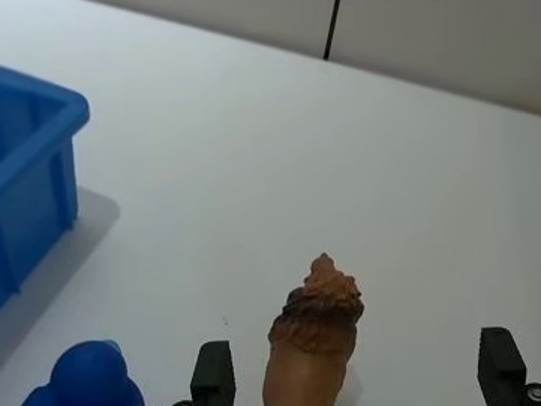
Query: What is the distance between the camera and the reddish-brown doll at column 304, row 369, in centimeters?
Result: 22.2 centimeters.
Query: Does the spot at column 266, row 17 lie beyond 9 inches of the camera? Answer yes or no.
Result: Yes.
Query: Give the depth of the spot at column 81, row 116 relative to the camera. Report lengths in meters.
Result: 0.294 meters.
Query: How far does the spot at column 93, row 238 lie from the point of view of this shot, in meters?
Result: 0.335 meters.
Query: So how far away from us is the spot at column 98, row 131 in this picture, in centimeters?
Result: 40.8 centimeters.
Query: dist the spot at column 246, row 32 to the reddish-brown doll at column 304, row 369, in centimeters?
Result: 37.9 centimeters.
